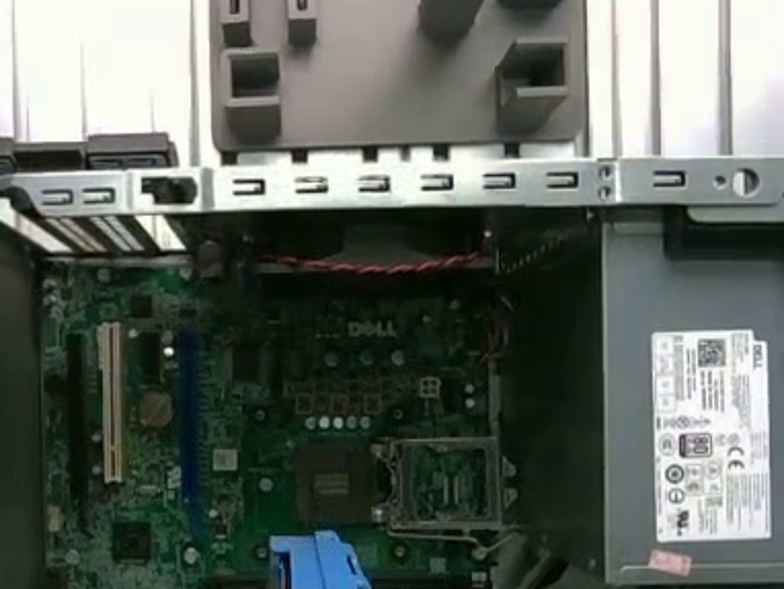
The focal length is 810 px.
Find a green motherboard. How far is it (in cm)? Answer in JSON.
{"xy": [224, 415], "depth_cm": 44.2}
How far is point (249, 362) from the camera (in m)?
0.441
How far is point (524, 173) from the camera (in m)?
0.283
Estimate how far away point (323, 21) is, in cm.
44.9
